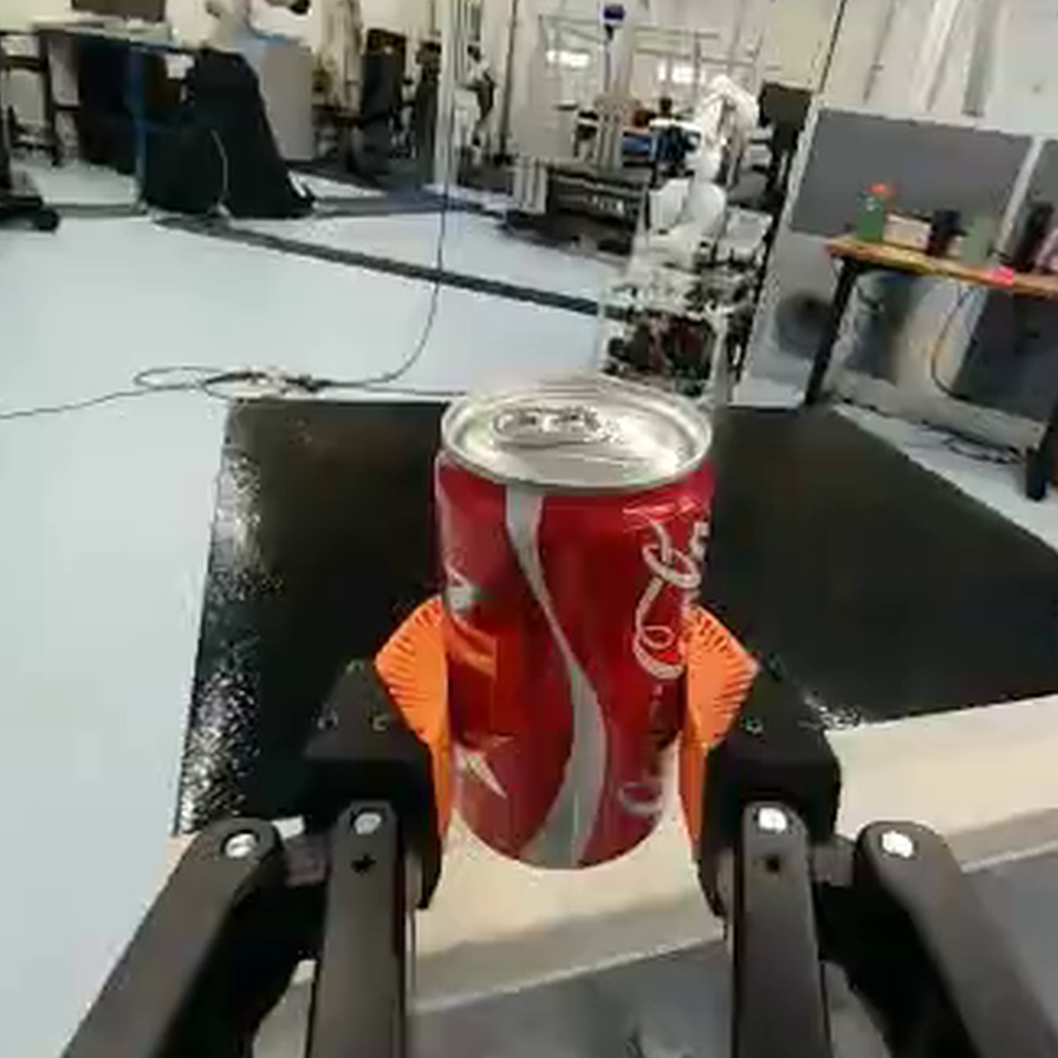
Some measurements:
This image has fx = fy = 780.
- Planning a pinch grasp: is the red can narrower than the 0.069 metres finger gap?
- Yep
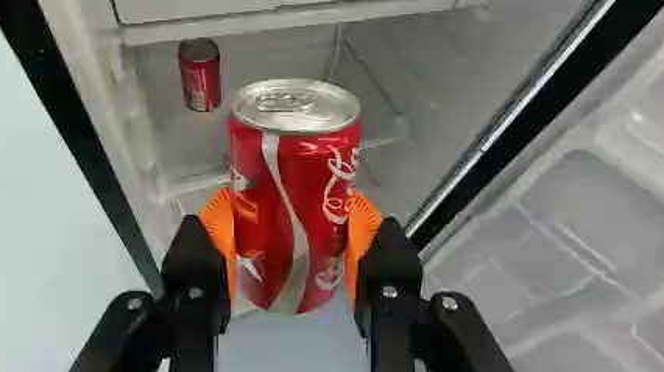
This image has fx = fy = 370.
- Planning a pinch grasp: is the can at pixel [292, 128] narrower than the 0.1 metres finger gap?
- Yep
